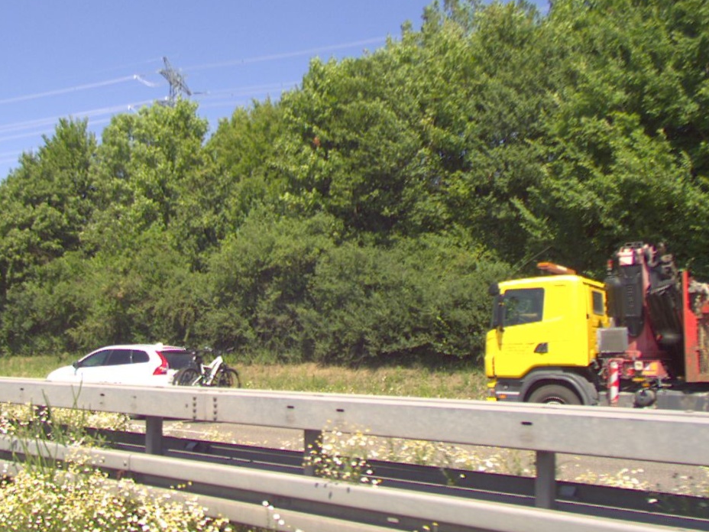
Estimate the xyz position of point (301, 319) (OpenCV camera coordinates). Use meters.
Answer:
(-2.20, 2.13, 31.39)

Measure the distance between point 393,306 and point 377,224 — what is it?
437 centimetres

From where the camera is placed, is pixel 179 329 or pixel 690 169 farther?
pixel 179 329

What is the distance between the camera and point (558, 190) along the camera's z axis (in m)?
27.9

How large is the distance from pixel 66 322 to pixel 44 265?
5.28 meters

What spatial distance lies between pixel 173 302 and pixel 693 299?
24.1 m

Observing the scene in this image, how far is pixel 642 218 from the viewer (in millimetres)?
25702

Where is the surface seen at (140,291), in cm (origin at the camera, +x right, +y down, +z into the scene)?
(-1033, 113, 3588)

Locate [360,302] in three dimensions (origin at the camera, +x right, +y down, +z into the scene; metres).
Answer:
(0.16, 1.37, 29.89)

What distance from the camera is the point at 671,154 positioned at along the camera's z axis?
74.6ft

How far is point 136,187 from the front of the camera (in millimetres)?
43170

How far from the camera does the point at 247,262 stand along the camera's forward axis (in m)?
32.2

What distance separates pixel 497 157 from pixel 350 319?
25.3 ft

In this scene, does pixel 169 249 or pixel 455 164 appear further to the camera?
pixel 169 249

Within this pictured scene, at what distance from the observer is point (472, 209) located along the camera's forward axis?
32174mm

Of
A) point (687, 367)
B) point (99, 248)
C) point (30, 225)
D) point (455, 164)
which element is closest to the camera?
point (687, 367)

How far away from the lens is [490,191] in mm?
33373

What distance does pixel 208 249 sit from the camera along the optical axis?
1476 inches

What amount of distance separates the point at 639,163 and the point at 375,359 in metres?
11.5

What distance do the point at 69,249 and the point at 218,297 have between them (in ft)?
56.6

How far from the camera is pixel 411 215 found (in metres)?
32.0

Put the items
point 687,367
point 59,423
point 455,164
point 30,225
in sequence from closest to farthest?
point 59,423
point 687,367
point 455,164
point 30,225

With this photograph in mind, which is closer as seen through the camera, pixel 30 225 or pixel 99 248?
pixel 30 225
